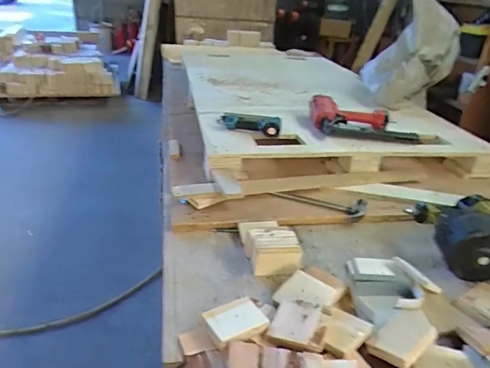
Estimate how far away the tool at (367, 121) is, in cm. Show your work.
Edges: (310, 110), (420, 139)
True size parallel to the image plane: about 37.2 cm
Size in the image = sqrt((420 - 310)^2 + (139 - 110)^2) = 114 px
Focal length: about 390 px
Depth = focal length * true size / size in the image = 390 * 37.2 / 114 = 127.3 cm
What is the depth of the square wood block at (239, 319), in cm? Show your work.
Edges: (209, 335), (264, 314)
True size parallel to the image plane: about 9.6 cm
Size in the image = sqrt((264 - 209)^2 + (335 - 314)^2) = 59 px
Depth = focal length * true size / size in the image = 390 * 9.6 / 59 = 63.5 cm
